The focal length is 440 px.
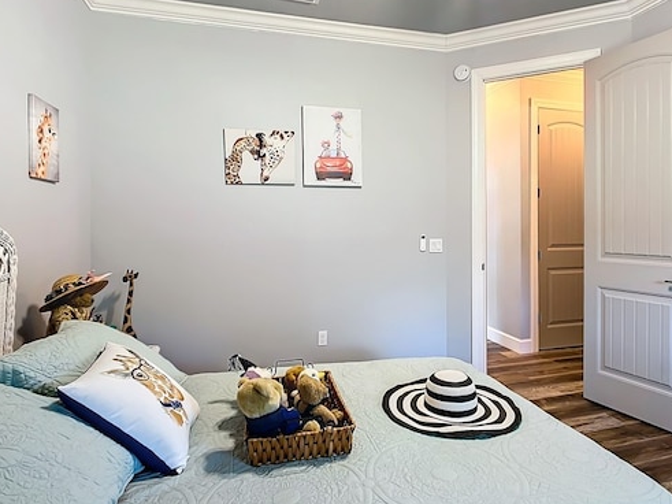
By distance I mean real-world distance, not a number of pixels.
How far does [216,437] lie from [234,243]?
1780 millimetres

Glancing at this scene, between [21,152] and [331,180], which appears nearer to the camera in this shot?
[21,152]

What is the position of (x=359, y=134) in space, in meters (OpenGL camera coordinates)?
(0.18, 0.86, -3.19)

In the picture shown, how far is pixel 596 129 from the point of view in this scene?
9.03ft

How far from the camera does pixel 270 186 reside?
3.09 metres

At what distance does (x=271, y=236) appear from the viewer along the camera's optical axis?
10.2 feet

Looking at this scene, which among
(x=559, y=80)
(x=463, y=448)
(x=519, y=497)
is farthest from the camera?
(x=559, y=80)

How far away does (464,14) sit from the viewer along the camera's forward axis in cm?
284

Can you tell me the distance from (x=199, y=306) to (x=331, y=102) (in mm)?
1675

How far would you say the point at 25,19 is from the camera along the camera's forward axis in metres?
1.97

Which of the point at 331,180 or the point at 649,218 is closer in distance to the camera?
the point at 649,218

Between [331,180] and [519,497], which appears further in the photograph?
[331,180]

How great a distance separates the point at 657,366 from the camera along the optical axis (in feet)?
8.27

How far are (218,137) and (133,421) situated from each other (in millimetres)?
2154

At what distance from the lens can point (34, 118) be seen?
6.86 ft

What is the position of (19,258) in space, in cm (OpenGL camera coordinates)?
(-133, -2, -202)

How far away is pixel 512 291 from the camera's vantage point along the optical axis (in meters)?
4.40

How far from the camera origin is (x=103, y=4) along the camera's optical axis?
277cm

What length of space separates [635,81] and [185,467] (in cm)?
300

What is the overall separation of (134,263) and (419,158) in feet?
6.87

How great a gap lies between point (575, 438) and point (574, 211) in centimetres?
353

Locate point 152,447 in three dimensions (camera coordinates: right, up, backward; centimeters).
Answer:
(-46, -50, -123)

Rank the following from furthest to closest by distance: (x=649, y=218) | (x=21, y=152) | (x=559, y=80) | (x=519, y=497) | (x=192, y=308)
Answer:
(x=559, y=80), (x=192, y=308), (x=649, y=218), (x=21, y=152), (x=519, y=497)
